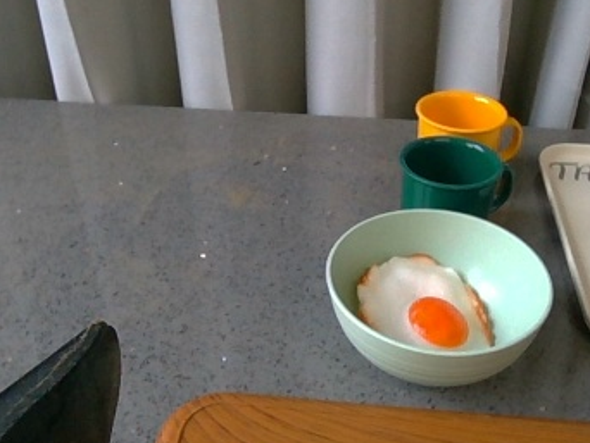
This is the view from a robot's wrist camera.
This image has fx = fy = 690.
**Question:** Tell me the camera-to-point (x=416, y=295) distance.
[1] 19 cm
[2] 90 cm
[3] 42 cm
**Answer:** [3] 42 cm

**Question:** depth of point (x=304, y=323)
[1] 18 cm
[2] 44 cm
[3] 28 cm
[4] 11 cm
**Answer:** [2] 44 cm

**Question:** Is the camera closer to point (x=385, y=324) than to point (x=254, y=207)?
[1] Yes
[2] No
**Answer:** [1] Yes

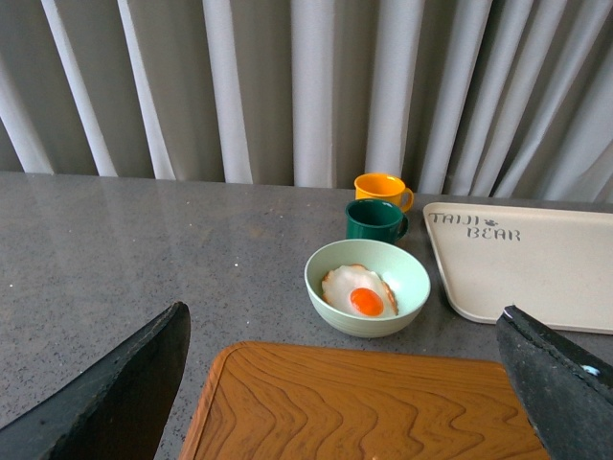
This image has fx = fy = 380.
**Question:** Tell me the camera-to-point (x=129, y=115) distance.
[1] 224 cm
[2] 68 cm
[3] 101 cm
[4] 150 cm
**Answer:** [2] 68 cm

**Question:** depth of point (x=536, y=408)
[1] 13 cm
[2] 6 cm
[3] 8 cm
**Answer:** [3] 8 cm

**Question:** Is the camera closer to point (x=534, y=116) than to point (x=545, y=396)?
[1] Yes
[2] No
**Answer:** [2] No

